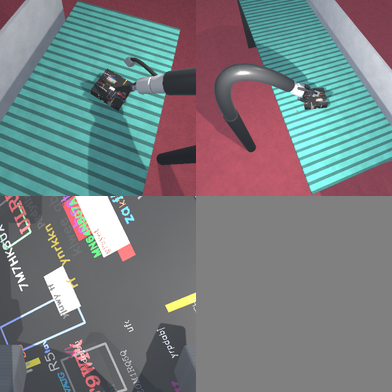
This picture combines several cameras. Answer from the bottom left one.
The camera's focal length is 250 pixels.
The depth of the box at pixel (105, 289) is 13 centimeters.
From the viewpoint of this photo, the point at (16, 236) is 14 centimeters away.
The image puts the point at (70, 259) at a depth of 13 centimeters.
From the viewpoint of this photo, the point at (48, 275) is 14 centimeters away.
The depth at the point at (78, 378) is 13 centimeters.
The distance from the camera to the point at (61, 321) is 14 centimeters.
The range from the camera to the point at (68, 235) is 13 centimeters.
